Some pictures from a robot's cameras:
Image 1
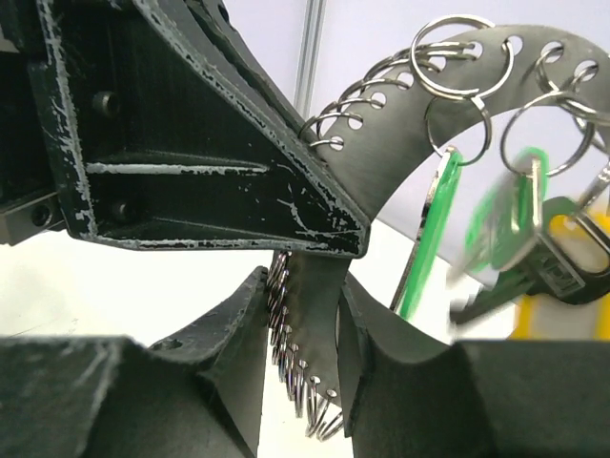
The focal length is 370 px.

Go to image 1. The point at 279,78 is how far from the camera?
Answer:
The point at 279,78 sits about 0.838 m away.
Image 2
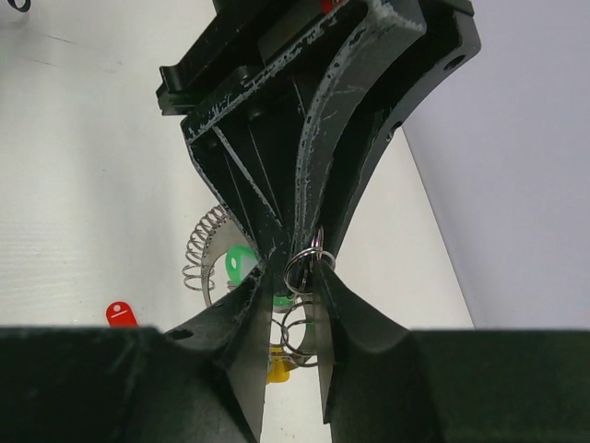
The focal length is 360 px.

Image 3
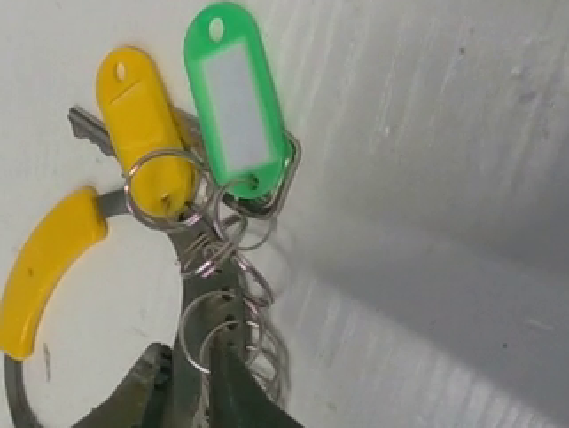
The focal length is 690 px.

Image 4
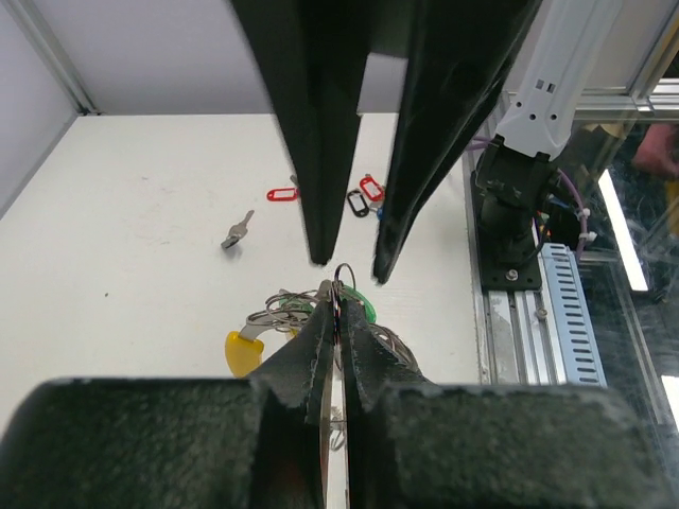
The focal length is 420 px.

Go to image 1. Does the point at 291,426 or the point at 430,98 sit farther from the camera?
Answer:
My answer is the point at 291,426.
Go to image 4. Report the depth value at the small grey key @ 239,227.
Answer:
Estimated at 0.583 m.
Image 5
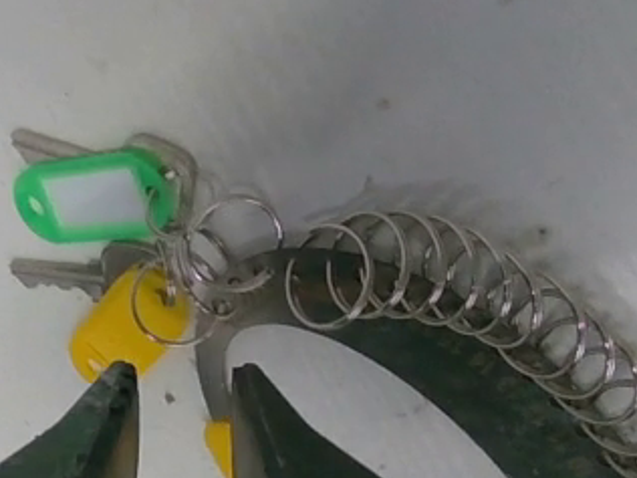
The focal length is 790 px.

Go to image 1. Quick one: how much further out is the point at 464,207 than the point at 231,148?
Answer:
Around 0.585 m, I think.
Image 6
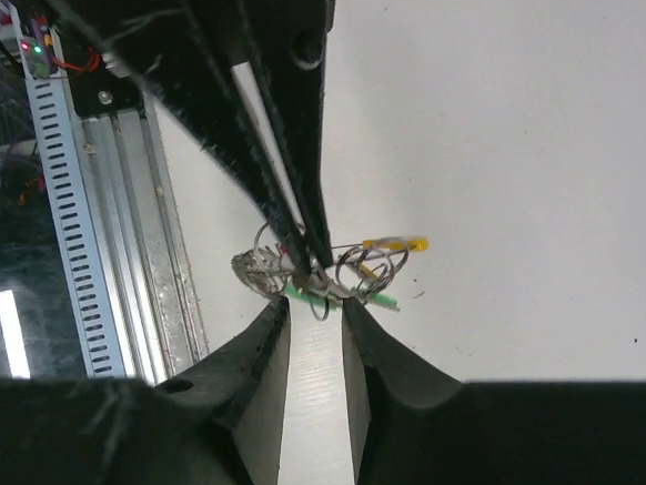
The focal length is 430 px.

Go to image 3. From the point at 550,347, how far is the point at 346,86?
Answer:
Approximately 0.071 m.
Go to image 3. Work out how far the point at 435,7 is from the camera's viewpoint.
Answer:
Its depth is about 0.150 m.
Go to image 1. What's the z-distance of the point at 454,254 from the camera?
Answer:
Roughly 0.721 m from the viewpoint.
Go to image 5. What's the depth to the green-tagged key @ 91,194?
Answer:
The depth is 0.193 m.
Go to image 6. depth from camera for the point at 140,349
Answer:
Around 0.446 m.
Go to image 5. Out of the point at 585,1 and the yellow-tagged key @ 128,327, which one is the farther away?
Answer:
I'd go with the yellow-tagged key @ 128,327.
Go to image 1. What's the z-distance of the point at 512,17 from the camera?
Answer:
0.551 m, roughly.
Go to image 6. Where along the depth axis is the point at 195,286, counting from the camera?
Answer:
Approximately 0.451 m.
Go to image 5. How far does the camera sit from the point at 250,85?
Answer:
It's roughly 0.170 m from the lens.
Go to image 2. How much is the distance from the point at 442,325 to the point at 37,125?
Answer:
They're about 0.634 m apart.
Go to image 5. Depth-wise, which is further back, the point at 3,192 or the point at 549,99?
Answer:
The farther one is the point at 3,192.
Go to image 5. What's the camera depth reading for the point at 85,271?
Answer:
Maybe 0.204 m.
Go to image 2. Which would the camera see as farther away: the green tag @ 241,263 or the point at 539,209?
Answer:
The point at 539,209, I'd say.
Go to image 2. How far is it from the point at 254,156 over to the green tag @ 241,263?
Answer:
Roughly 0.065 m in a straight line.
